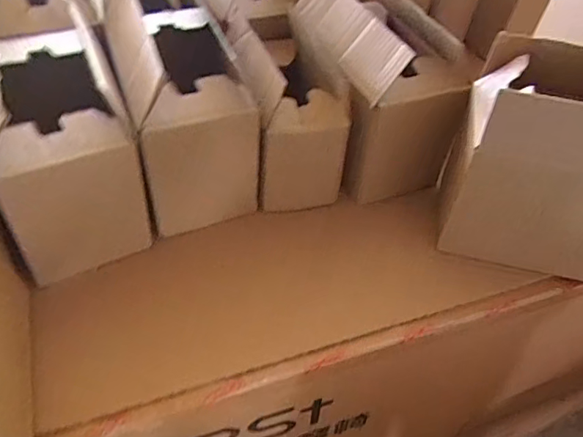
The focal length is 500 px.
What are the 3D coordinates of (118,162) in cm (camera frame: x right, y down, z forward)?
(-17.0, -5.5, 50.0)

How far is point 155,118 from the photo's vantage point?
510 mm

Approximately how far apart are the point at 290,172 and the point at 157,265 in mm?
201

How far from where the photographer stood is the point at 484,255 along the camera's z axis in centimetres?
59.7

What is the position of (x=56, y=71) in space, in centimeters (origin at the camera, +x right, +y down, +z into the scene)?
(-27.1, -16.9, 59.5)

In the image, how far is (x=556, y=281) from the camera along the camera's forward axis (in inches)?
23.19

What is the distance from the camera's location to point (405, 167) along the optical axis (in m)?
0.660

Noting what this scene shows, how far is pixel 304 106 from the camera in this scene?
0.585 m

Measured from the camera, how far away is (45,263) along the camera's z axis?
0.519 metres

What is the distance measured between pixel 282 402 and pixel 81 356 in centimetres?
22.9

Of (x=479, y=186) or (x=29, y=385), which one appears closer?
(x=29, y=385)

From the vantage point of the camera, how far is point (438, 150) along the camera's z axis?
2.128 feet

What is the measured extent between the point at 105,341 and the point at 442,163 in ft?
1.569

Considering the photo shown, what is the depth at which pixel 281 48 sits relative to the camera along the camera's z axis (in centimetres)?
71.6

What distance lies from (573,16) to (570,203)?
0.919 metres

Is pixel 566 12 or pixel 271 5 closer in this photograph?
pixel 271 5

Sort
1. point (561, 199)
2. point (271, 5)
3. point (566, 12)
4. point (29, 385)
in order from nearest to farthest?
1. point (29, 385)
2. point (561, 199)
3. point (271, 5)
4. point (566, 12)

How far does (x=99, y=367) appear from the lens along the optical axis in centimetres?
56.6

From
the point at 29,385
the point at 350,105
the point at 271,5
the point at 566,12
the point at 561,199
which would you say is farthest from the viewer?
the point at 566,12

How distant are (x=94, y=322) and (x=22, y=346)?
98 millimetres

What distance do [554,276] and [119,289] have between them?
1.718ft

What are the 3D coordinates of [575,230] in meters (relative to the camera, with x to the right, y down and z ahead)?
(0.312, 0.014, 0.544)
